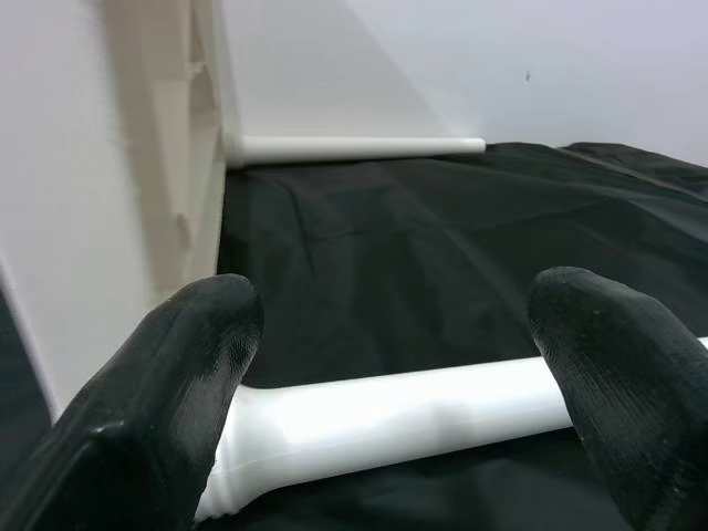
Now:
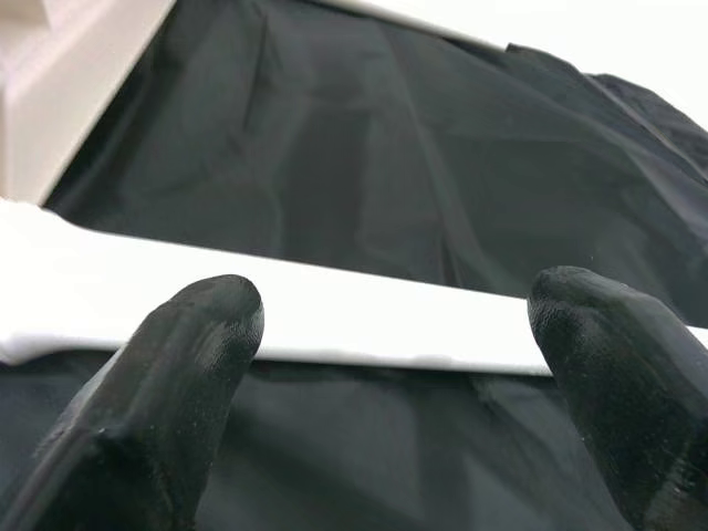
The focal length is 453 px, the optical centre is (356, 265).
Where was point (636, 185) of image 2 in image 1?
[650, 224]
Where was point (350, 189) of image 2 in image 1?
[418, 301]
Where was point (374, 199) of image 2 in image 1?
[441, 303]
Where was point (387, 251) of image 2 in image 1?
[473, 342]
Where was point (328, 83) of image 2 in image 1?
[360, 222]
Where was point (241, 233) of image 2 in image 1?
[351, 362]
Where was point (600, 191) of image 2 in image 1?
[622, 240]
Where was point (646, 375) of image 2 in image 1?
on the gripper
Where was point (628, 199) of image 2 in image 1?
[649, 238]
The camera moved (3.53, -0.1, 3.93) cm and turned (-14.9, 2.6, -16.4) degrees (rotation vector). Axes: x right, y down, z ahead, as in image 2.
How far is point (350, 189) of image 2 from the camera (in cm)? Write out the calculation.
Match in image 1: (418, 301)
Lens distortion: small
Corrected for the turn = (418, 301) rotated by (14.9, -2.6, 16.4) degrees = (402, 197)
Disparity in x = 402 - 350 = 52 px
Pixels from centre = 402 - 356 = 46 px
Depth = (focal length * move right - pixels from centre * move ahead) / disparity = (453 * 3.53 - 46 * 3.93) / 52 = (1599.09 - 180.78) / 52 = 1418.31 / 52 = 27.3 cm
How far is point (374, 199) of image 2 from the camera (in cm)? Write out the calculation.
Match in image 1: (441, 303)
Lens distortion: small
Corrected for the turn = (441, 303) rotated by (14.9, -2.6, 16.4) degrees = (423, 206)
Disparity in x = 423 - 374 = 49 px
Pixels from centre = 423 - 356 = 67 px
Depth = (focal length * move right - pixels from centre * move ahead) / disparity = (453 * 3.53 - 67 * 3.93) / 49 = (1599.09 - 263.31) / 49 = 1335.78 / 49 = 27.3 cm
